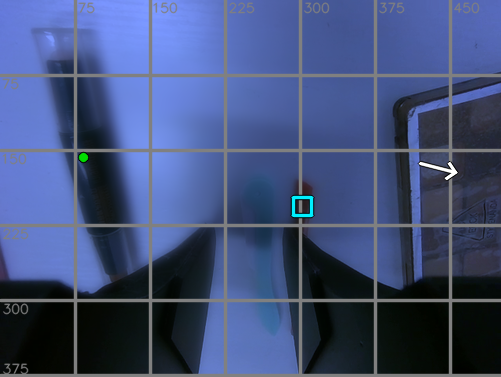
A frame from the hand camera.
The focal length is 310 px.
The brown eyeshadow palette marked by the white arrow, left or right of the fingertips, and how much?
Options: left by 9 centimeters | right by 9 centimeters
right by 9 centimeters

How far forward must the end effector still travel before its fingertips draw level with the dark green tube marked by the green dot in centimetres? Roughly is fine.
1 centimeter.

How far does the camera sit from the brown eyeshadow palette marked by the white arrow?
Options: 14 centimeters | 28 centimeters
14 centimeters

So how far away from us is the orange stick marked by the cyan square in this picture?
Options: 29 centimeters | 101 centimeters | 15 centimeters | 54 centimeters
15 centimeters

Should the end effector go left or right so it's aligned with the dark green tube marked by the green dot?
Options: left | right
left

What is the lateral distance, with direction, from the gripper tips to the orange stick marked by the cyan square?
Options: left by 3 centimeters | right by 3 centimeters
right by 3 centimeters

